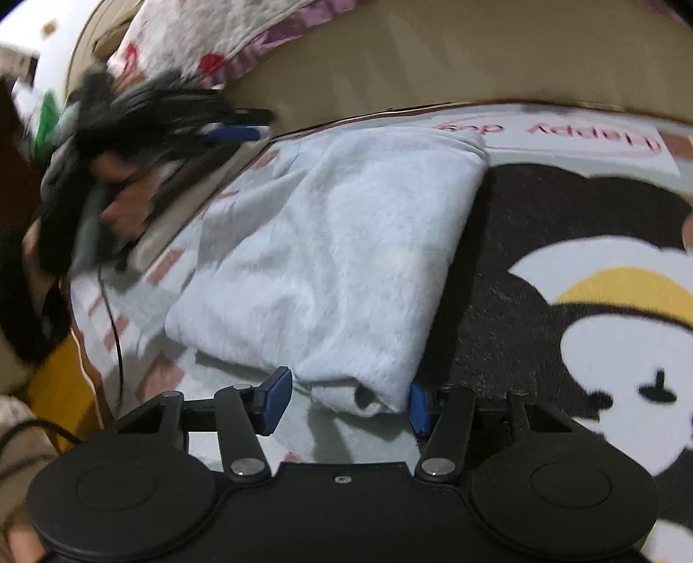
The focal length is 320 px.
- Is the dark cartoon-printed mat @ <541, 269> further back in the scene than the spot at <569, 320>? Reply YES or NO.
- YES
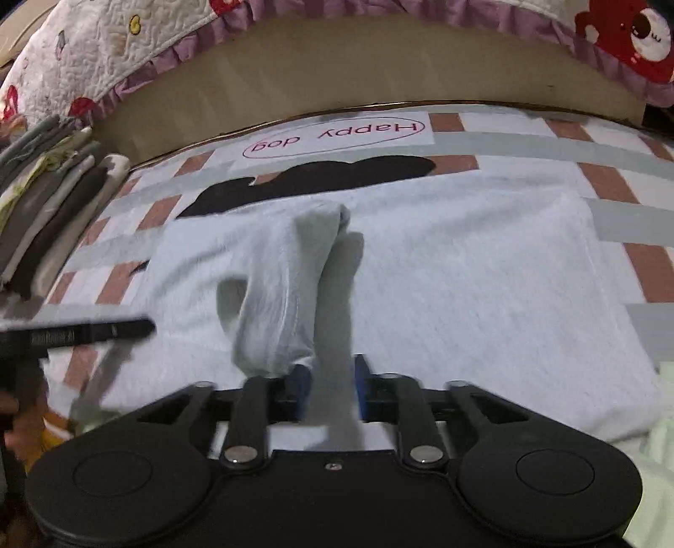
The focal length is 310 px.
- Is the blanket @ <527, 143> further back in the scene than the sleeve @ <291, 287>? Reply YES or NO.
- YES
